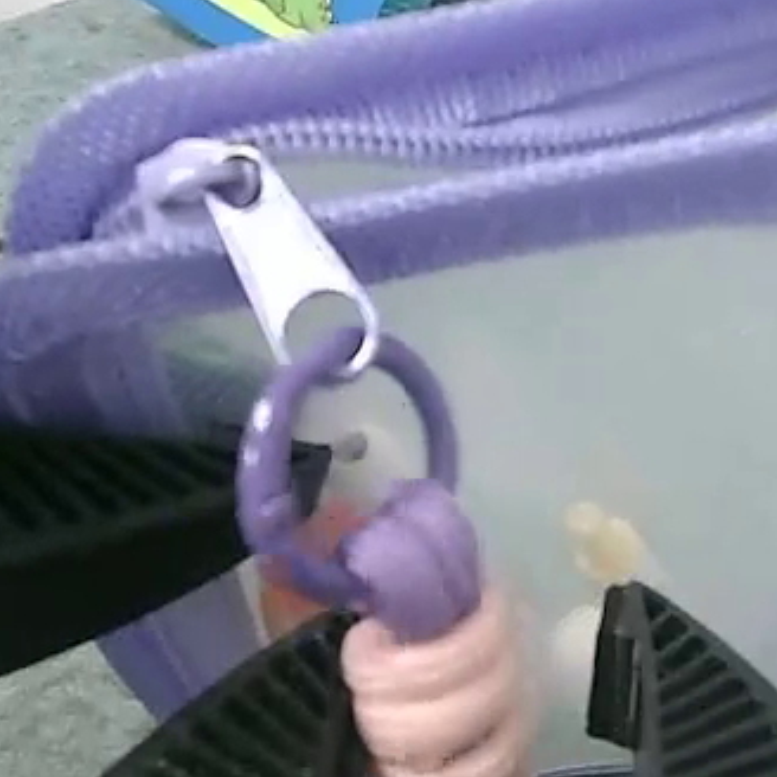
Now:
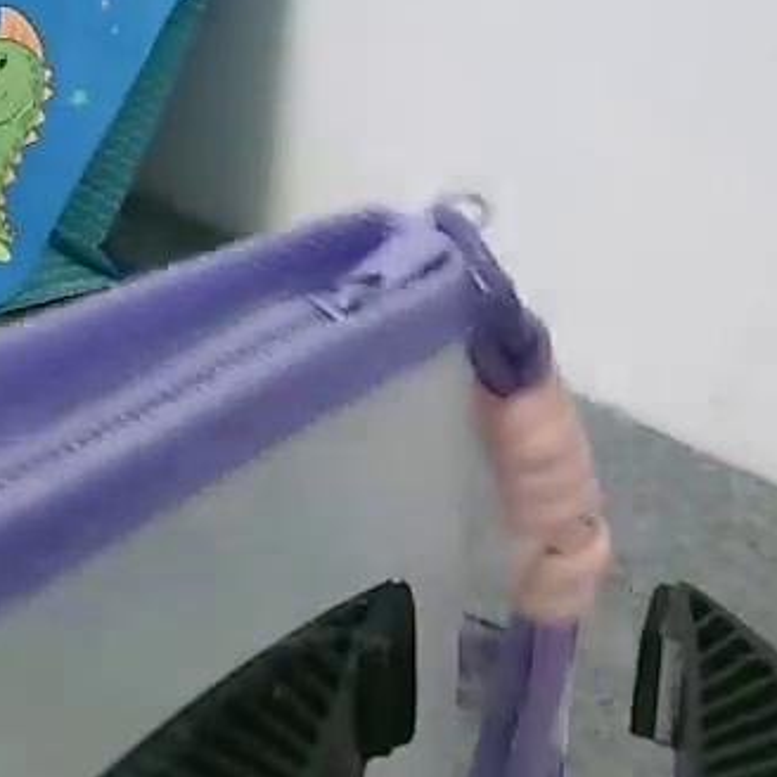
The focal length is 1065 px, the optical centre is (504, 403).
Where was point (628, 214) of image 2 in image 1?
out of view
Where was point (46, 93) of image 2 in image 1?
out of view
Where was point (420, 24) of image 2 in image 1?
out of view
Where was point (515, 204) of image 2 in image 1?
out of view
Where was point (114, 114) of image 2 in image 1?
out of view
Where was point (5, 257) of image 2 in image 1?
hidden
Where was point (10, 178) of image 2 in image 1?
out of view
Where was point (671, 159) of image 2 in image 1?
out of view
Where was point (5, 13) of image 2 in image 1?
out of view
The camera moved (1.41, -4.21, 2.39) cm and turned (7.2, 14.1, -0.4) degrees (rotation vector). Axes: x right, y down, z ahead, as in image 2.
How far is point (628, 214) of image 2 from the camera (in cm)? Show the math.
Match in image 1: out of view, so can't triangulate
Depth by eye ≈ 47.5 cm
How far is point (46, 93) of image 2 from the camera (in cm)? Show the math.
Match in image 1: out of view, so can't triangulate
Depth by eye ≈ 49.4 cm
